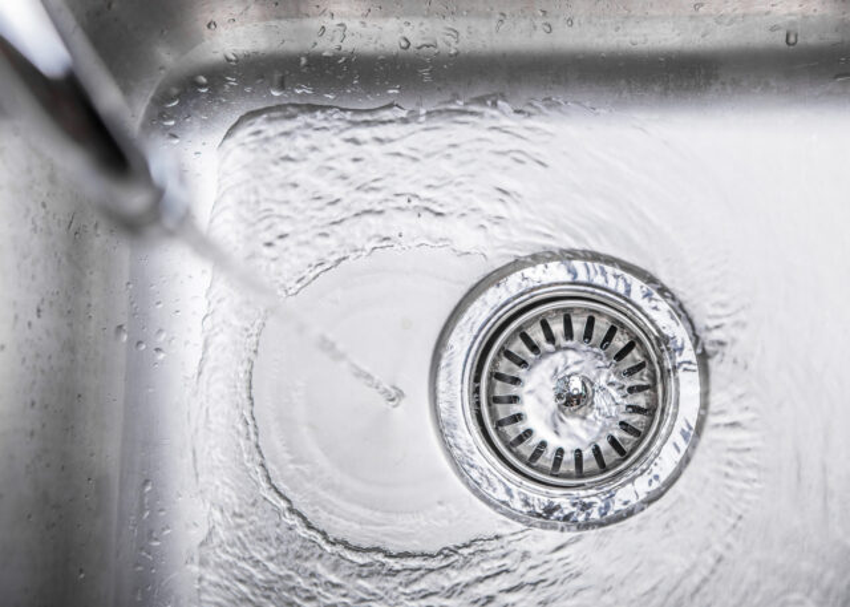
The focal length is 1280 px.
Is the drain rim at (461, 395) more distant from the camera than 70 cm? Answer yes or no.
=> No
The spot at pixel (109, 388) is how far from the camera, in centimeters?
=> Around 52.2 cm
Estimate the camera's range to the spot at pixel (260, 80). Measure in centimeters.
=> Around 54.8 cm
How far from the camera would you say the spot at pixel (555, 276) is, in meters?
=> Around 0.527 m
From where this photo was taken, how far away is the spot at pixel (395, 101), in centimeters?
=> Around 54.4 cm
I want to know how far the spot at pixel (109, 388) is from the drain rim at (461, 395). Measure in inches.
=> Around 5.7 in
